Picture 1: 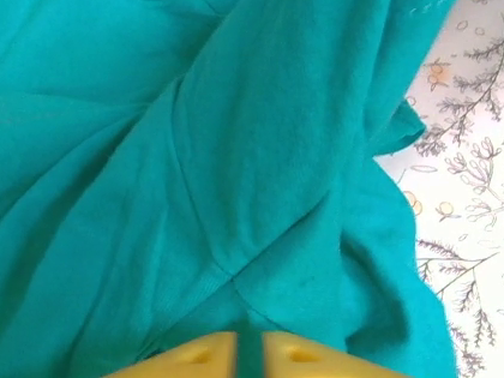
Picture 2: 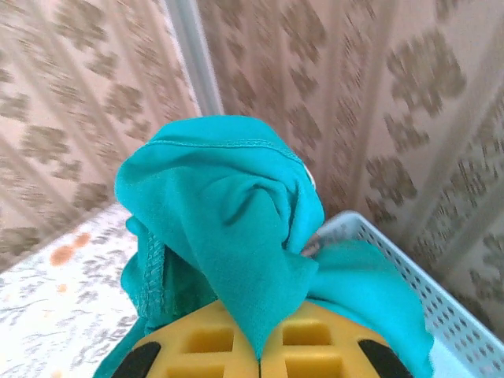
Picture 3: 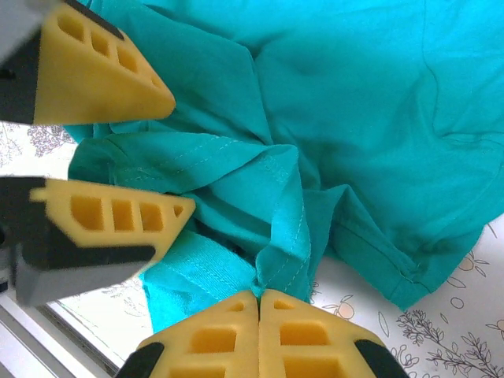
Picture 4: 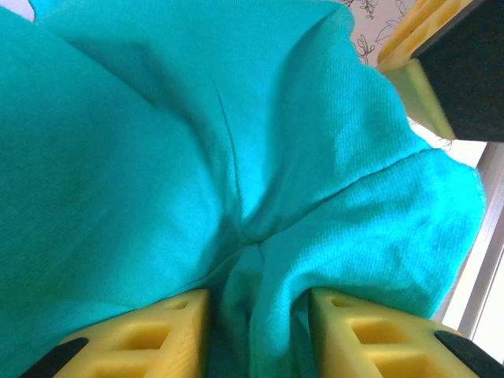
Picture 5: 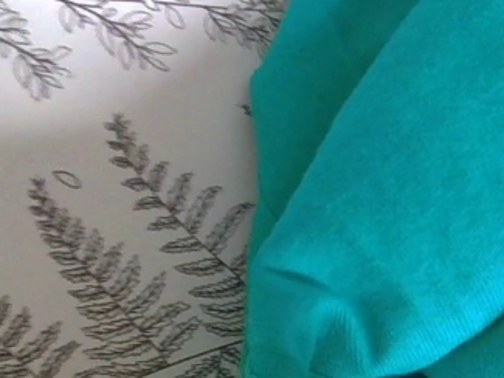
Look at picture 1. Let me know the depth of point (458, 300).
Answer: ~21 cm
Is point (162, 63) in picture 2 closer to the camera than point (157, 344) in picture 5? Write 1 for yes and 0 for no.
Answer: 0
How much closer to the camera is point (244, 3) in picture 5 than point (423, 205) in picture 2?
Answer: 20 cm
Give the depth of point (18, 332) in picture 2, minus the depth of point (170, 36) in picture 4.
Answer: 37 cm
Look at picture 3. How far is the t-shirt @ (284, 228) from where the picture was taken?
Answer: ~11 cm
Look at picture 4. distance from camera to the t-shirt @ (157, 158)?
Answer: ~8 cm
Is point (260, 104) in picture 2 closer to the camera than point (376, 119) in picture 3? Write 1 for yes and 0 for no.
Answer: 0
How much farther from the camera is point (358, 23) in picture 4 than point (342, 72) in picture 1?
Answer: 8 cm
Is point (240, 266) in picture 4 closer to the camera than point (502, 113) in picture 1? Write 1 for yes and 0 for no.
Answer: 1
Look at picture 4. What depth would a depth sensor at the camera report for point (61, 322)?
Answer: ~7 cm
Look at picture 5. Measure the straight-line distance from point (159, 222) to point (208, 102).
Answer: ~3 cm
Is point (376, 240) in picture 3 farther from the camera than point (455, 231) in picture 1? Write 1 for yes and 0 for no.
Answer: 0
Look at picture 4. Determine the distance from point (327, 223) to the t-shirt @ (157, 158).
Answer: ~5 cm
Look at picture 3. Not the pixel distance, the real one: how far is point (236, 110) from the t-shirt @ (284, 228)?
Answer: ~10 cm
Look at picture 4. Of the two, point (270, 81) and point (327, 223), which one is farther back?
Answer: Point (270, 81)
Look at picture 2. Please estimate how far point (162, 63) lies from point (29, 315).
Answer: ~46 cm
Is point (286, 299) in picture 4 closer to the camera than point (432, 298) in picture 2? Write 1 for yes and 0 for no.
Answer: 1
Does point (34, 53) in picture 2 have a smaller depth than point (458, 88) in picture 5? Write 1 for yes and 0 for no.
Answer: 0
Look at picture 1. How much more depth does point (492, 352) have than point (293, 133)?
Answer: ~11 cm
